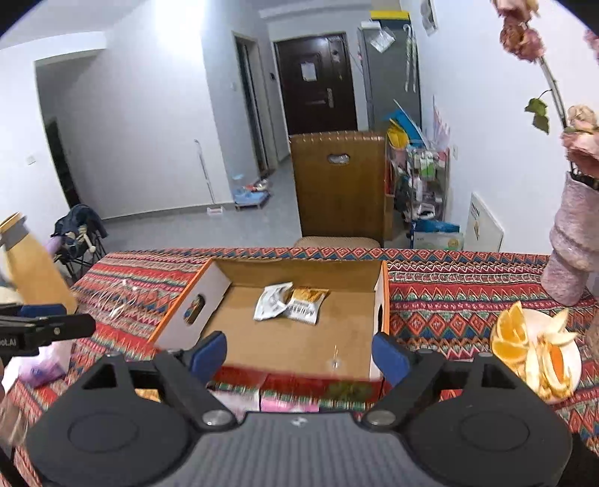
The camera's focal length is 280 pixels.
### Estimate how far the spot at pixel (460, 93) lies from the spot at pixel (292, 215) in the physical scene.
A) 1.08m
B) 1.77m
B)

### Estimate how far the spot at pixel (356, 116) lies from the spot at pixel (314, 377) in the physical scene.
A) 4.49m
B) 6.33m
A)

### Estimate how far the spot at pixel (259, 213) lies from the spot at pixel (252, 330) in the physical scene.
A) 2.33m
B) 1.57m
A)

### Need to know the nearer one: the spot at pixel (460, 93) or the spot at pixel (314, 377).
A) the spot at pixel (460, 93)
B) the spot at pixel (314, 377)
B)

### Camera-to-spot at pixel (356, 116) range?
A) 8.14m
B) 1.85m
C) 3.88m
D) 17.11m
C)

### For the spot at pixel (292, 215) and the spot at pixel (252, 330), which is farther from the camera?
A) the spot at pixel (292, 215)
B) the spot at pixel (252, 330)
A)

